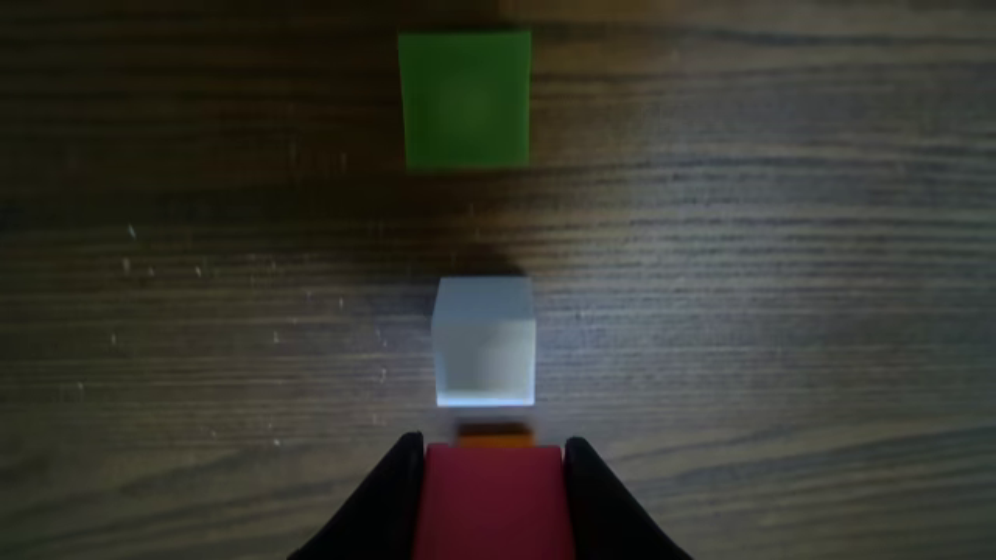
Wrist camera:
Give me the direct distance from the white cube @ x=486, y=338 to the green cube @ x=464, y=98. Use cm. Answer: 6 centimetres
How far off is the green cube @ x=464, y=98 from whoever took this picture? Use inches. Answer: 4 inches
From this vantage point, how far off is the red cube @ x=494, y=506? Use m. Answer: 0.08 metres
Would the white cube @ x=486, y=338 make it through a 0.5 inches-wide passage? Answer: no
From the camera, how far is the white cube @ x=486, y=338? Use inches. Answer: 5 inches
